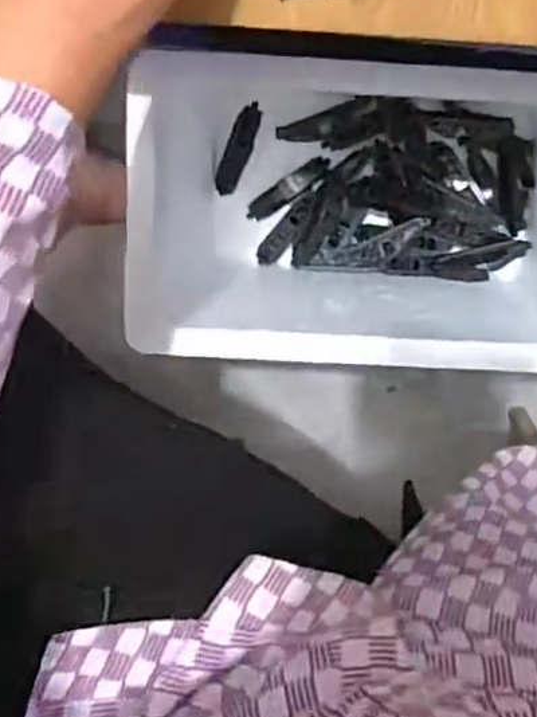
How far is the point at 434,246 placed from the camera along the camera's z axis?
0.643 meters

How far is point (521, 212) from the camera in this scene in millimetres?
620

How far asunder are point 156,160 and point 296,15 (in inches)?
6.41

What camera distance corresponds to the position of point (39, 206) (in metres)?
0.268

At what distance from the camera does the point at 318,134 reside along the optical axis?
63.8 cm

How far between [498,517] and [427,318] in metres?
0.187

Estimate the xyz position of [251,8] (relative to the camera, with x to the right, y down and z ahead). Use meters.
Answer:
(-0.008, -0.156, 0.340)

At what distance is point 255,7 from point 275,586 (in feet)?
0.818

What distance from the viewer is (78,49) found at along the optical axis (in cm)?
27.0

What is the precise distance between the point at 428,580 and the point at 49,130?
238 mm

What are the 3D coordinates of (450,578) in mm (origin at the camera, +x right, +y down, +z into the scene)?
(79, 92, 356)

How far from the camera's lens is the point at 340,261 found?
65.5 centimetres

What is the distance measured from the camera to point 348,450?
739 mm

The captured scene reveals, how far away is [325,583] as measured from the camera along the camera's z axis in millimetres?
359

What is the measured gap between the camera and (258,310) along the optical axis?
552 millimetres

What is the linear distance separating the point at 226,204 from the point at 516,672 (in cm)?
44.7

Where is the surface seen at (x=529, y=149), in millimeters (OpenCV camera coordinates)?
(212, -168, 610)

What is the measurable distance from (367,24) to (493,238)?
13.22 inches
